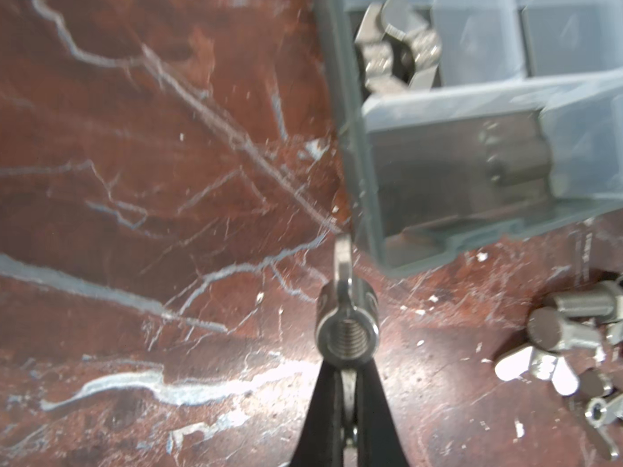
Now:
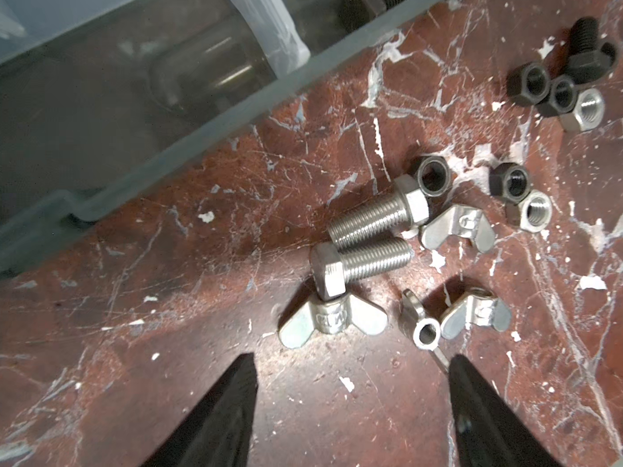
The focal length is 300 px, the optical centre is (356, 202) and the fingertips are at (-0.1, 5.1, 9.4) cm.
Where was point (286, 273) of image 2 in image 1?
[510, 319]
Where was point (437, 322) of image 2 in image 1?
[604, 404]
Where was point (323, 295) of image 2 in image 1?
[546, 346]
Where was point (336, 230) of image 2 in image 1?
[561, 301]
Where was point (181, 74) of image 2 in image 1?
[502, 161]
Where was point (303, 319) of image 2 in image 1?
[522, 359]
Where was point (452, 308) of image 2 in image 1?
[611, 399]
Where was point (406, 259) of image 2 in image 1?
[596, 344]
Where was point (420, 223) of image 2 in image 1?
[614, 321]
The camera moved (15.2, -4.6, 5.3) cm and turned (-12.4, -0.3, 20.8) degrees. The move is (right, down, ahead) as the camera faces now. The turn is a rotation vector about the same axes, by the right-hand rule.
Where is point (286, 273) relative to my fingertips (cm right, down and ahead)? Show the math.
In image 1: (510, 319)
Lens distortion: small
Without the rotation = (510, 319) rotated by (12.4, 0.3, -20.8) degrees = (525, 192)
Parallax in x = 525 - 286 = 239 px
Pixels from centre = 525 - 356 = 169 px
Depth = (focal length * move right - pixels from centre * move ahead) / parallax = (300 * 15.2 - 169 * 5.3) / 239 = (4560 - 895.7) / 239 = 3664.3 / 239 = 15.3 cm
Right of the camera ~ -3.6 cm
Down from the camera ~ 3.4 cm
From the fingertips = (right, down, depth) - fingertips = (-3.6, 3.4, 15.3) - (-0.1, 5.1, 9.4) = (-3.5, -1.7, 5.9) cm
If I closed now, would that point be between the fingertips? no
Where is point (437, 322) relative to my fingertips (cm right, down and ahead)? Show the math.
In image 1: (604, 404)
Lens distortion: small
Without the rotation = (604, 404) rotated by (12.4, 0.3, -20.8) degrees = (627, 233)
Parallax in x = 627 - 437 = 190 px
Pixels from centre = 627 - 356 = 271 px
Depth = (focal length * move right - pixels from centre * move ahead) / parallax = (300 * 15.2 - 271 * 5.3) / 190 = (4560 - 1436.3) / 190 = 3123.7 / 190 = 16.4 cm
Right of the camera ~ 4.4 cm
Down from the camera ~ 6.2 cm
From the fingertips = (right, down, depth) - fingertips = (4.4, 6.2, 16.4) - (-0.1, 5.1, 9.4) = (4.5, 1.1, 7.0) cm
If I closed now, would that point be between the fingertips? no
